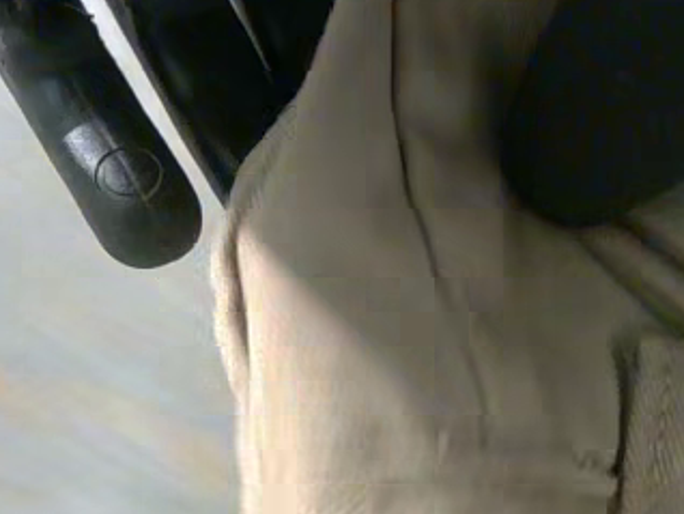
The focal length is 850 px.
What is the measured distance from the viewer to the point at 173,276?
1.895ft

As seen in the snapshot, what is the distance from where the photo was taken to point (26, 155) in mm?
605

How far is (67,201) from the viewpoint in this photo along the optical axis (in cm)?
59.6

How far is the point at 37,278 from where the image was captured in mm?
590

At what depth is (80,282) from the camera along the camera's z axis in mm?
585

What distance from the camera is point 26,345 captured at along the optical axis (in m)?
0.582

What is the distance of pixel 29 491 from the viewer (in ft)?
1.850

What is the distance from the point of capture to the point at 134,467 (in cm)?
55.8

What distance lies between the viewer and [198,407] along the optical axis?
0.559 m
